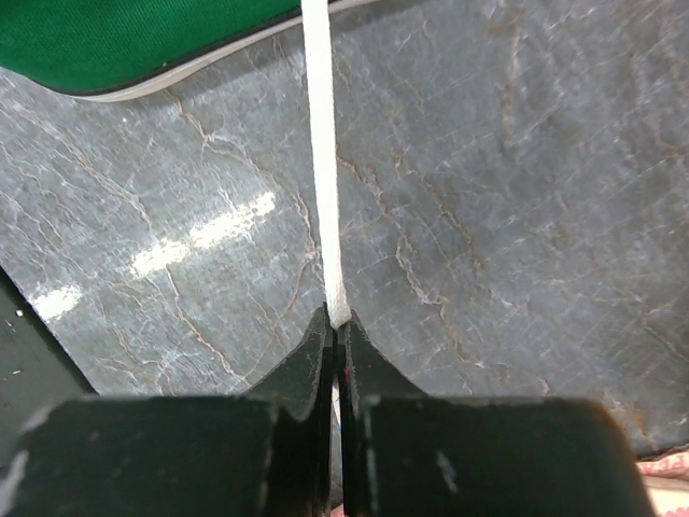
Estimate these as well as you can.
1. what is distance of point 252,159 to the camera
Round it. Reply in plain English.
7 inches from the camera.
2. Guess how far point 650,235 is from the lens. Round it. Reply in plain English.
Roughly 8 inches.
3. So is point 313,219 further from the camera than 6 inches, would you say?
yes
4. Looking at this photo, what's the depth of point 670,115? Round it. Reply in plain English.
About 7 inches from the camera.
